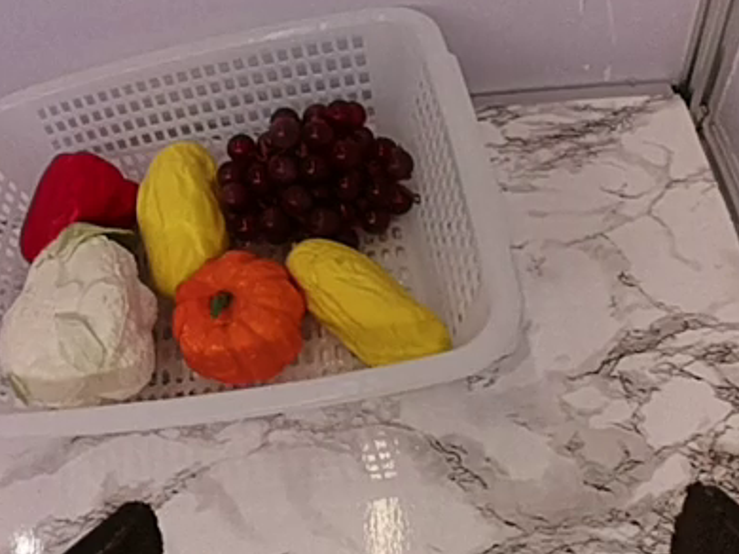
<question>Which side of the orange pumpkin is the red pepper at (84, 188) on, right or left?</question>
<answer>Left.</answer>
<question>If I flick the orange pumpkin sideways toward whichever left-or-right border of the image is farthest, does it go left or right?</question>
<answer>Right.</answer>
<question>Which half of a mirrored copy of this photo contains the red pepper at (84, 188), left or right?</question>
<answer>Right.</answer>
